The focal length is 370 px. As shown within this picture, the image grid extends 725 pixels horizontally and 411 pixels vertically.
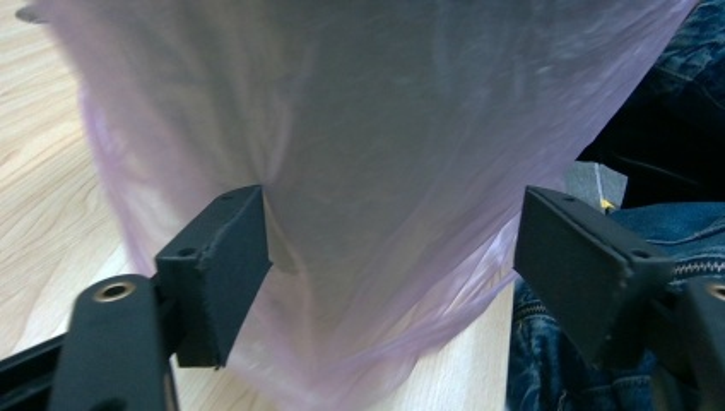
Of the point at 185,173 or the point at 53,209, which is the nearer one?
the point at 185,173

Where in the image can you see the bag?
[385,172]

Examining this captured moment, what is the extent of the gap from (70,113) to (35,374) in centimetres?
30.8

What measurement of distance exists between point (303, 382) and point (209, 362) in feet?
0.399

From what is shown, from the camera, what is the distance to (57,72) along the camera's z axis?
0.324m

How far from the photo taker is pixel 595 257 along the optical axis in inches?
2.92

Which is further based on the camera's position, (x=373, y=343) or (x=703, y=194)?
(x=703, y=194)

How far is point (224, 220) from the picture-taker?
0.086 m

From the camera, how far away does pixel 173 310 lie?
70 millimetres

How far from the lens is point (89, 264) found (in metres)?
0.209

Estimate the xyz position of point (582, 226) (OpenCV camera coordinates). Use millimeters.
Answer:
(48, 5, 80)

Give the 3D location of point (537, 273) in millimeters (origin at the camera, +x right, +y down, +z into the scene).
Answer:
(45, 17, 94)

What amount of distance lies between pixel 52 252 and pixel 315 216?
17.6 cm

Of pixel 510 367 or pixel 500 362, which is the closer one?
pixel 500 362

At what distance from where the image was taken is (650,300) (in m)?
0.068

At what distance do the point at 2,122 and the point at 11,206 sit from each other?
0.092m

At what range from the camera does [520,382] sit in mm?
256

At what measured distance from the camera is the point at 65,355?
5.3 centimetres
